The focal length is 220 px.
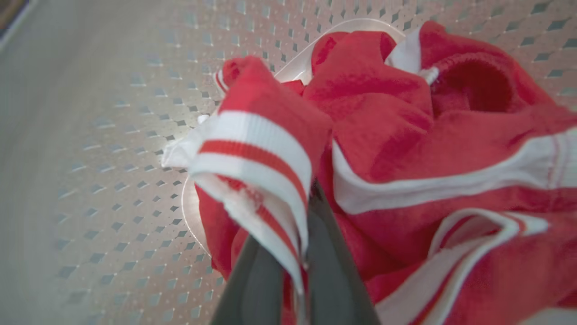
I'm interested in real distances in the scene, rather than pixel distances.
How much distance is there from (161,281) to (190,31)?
14.9 cm

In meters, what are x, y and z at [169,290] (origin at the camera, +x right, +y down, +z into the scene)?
(-0.077, 0.087, 0.140)

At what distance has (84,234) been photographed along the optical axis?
0.108 meters

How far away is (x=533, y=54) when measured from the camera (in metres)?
0.122

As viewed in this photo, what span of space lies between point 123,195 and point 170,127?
1.91 inches

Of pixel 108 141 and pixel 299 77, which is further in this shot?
pixel 299 77

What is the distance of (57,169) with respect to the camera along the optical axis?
0.295 ft

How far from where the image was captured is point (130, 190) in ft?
0.437

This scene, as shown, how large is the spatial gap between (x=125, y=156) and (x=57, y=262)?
57 mm

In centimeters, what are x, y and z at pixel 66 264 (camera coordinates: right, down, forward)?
(-10.6, 5.1, 9.8)

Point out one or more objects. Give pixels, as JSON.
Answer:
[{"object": "clothing", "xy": [253, 148]}]

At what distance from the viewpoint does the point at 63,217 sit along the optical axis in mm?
98

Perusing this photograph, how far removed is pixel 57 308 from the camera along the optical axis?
8.9 centimetres

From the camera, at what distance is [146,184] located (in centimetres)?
14.4

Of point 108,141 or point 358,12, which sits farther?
point 358,12

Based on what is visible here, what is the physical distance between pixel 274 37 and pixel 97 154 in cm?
12.1

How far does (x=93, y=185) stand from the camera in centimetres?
10.9

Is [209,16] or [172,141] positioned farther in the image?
[172,141]
